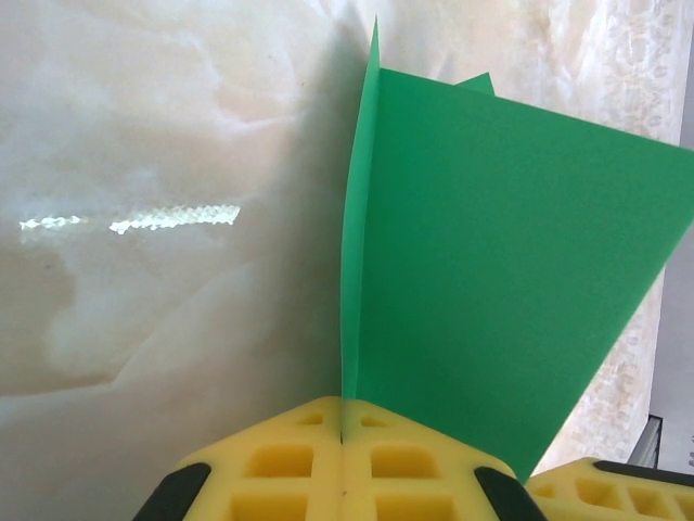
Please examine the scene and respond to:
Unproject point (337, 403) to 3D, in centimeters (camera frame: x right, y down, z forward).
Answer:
(0.0, 2.8, 8.7)

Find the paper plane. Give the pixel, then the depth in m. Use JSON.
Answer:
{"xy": [487, 249], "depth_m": 0.093}

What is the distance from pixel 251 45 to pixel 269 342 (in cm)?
6.2

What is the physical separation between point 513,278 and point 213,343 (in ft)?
0.211

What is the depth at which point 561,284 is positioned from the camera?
88 mm

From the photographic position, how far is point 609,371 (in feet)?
1.099

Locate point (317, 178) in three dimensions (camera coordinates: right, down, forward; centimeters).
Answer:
(-0.5, -2.0, 10.0)

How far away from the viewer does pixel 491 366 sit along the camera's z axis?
0.097m

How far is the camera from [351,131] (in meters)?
0.106

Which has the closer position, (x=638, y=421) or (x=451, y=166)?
(x=451, y=166)

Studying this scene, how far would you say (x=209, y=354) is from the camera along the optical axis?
3.36 inches

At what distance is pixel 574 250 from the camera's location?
86 millimetres

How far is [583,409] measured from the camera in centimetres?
29.2

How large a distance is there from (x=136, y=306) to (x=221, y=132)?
36 millimetres

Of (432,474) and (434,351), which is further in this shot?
(434,351)

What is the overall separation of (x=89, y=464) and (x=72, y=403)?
0.039 ft

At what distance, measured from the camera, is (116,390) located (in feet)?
0.241
